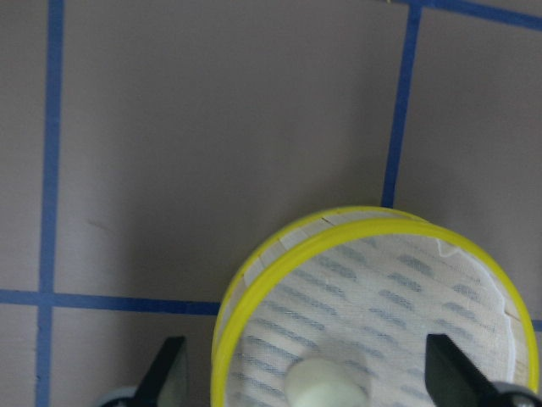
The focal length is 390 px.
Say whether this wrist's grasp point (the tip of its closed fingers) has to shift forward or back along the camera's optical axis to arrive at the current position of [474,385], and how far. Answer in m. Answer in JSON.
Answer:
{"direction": "back", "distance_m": 0.049}

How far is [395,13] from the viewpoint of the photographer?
287mm

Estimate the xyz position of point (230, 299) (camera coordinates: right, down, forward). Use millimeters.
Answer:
(-30, 65, 265)

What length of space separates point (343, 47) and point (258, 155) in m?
0.10

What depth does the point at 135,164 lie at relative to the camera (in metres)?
0.27

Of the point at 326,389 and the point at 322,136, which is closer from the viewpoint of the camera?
the point at 326,389

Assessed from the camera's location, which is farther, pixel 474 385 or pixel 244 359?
pixel 244 359

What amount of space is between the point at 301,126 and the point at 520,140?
179mm

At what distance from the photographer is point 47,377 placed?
0.925 ft

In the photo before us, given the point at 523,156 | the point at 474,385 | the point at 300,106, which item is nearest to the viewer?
the point at 474,385

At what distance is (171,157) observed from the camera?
0.28m

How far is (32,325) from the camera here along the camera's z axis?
0.28 meters

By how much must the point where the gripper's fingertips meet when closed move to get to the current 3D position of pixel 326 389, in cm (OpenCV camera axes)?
(2.2, 6.5, 9.8)

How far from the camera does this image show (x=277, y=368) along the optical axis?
0.27m

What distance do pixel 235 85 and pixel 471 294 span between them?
0.22m

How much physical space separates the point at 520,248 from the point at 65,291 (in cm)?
35.5

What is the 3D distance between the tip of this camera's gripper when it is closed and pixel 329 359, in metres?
0.13

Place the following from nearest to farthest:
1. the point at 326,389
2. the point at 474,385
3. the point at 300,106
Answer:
the point at 474,385 < the point at 326,389 < the point at 300,106

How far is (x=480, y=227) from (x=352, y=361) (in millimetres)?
150

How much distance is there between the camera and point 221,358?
230 mm

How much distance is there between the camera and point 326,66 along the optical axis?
0.28m

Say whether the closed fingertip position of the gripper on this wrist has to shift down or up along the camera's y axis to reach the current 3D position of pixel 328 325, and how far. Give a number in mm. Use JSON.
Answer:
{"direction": "down", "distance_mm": 26}

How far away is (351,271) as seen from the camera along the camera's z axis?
26.9cm

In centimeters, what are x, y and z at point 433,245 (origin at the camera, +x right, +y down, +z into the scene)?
(10.8, 2.9, 26.8)

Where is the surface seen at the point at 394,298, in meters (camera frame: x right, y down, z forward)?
(0.084, 0.067, 0.274)

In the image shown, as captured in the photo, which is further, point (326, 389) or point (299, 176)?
point (299, 176)

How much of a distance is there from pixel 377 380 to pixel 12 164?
292 millimetres
